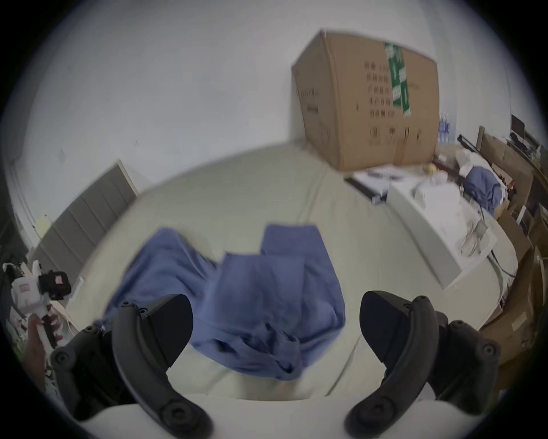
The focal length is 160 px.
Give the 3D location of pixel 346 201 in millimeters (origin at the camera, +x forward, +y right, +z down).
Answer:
(422, 205, -50)

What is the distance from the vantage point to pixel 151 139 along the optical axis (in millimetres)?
898

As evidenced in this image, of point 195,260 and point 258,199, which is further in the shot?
point 258,199

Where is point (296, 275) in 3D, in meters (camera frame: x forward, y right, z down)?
(0.286, 0.042, 0.103)

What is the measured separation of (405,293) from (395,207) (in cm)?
22.0

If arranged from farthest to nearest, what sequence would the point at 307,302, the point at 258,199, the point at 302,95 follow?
the point at 302,95
the point at 258,199
the point at 307,302

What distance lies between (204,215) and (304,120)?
848 millimetres

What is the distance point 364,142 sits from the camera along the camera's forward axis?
47.1cm

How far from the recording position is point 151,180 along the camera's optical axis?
1105 millimetres

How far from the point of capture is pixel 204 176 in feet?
2.830

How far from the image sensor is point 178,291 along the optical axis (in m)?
0.308

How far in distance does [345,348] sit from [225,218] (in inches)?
17.51

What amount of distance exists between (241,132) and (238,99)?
0.746 ft

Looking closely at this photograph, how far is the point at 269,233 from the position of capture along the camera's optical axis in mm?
389

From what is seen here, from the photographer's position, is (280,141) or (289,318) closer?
(289,318)

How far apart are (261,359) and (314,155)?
2.548ft

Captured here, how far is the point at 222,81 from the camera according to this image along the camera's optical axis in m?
0.736

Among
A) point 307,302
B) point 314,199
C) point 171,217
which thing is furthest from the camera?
point 171,217

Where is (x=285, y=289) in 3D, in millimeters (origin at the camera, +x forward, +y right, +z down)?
(269, 22, 123)

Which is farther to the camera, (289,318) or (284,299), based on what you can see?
(284,299)

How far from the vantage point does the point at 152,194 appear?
0.965 m

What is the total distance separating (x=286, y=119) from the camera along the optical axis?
93.0cm

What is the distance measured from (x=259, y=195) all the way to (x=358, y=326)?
46.1 centimetres
